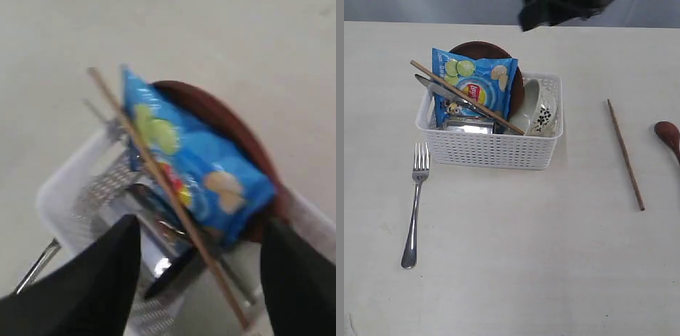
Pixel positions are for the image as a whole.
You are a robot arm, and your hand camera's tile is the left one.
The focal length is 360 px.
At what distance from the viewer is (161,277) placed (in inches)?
11.35

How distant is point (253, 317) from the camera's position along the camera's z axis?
0.305 m

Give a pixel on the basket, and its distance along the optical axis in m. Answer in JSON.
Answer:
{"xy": [69, 196], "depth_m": 0.314}

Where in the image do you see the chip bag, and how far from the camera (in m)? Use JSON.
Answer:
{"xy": [192, 159], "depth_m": 0.241}

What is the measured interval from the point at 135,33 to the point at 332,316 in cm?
42.4

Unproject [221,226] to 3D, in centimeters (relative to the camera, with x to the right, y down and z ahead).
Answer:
(4.2, 4.5, 27.5)

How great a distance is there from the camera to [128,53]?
429 millimetres

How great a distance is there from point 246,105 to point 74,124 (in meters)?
0.196

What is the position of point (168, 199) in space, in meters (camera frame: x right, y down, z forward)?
(0.001, 0.026, 0.294)

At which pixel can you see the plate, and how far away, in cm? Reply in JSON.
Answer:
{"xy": [228, 131], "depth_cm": 22.6}

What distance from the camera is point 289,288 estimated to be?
0.090m

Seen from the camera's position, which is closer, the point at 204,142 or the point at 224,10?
the point at 204,142

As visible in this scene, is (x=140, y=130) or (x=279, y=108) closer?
(x=140, y=130)

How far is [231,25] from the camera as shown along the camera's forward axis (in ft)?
1.313

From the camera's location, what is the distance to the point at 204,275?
1.071 feet

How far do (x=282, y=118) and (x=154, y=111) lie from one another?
6.29 inches

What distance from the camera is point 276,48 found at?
0.375 m

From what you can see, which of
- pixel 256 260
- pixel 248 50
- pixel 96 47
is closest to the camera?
pixel 256 260

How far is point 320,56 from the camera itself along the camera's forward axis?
0.359m

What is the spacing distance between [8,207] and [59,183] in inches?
5.45
